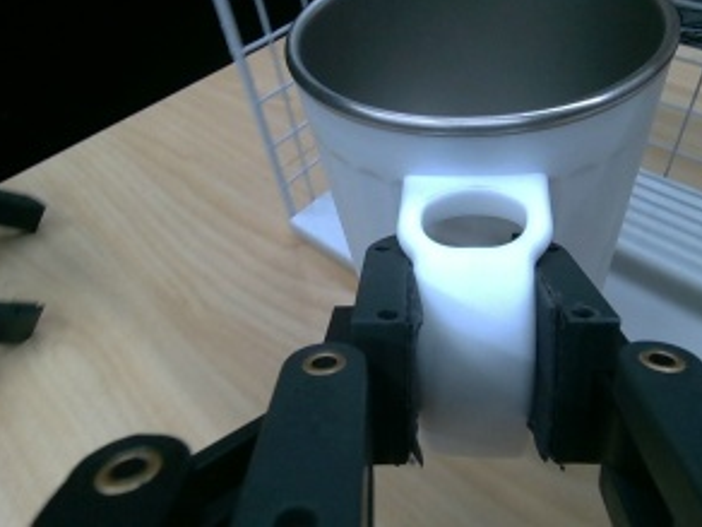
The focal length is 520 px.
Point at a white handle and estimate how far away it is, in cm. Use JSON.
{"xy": [472, 268], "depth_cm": 8.1}
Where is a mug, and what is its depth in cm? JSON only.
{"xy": [457, 160], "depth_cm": 9.1}
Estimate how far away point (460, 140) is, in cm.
8.8
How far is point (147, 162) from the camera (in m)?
0.372
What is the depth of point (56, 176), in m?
0.367
